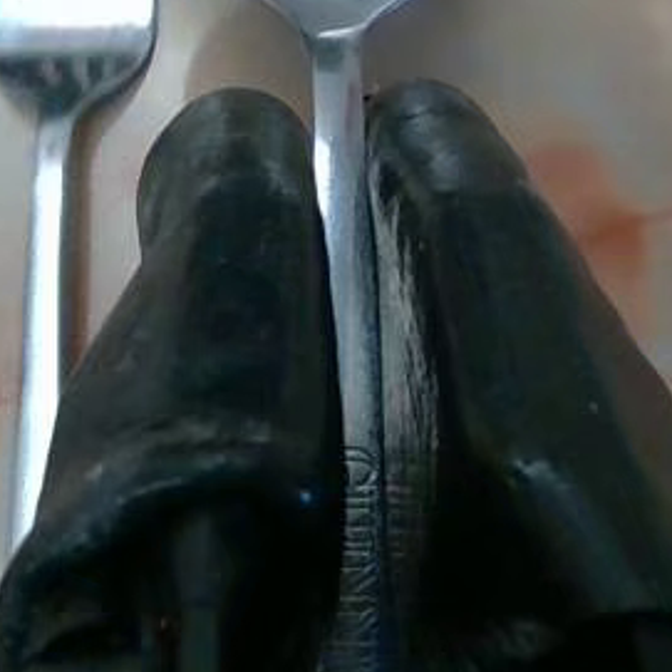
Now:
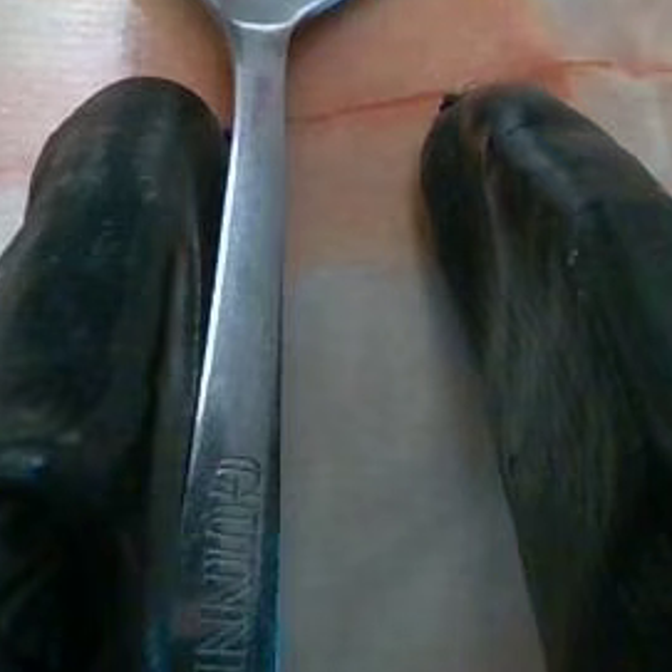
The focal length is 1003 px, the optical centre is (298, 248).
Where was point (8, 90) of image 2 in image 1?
hidden
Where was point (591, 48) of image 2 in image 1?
[662, 198]
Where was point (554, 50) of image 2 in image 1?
[627, 204]
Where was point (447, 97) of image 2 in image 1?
moved
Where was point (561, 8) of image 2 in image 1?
[632, 164]
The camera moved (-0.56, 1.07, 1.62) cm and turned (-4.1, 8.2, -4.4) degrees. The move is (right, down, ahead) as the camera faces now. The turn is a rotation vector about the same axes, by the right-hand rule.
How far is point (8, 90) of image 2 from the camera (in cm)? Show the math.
Same point in image 1: hidden, so can't triangulate
Depth ~ 9.9 cm
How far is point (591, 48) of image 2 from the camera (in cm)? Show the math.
Same point in image 1: (662, 198)
Lens distortion: small
Without the rotation = (662, 198) rotated by (4.1, -8.2, 4.4) degrees = (513, 151)
Shift in y = 151 - 48 = 103 px
Pixels from centre = 151 - 248 = -97 px
Depth = (focal length * move down - pixels from centre * move ahead) / shift = (1003 * 1.07 - (-97) * 1.62) / 103 = (1073.21 - (-157.14)) / 103 = 1230.35 / 103 = 11.9 cm
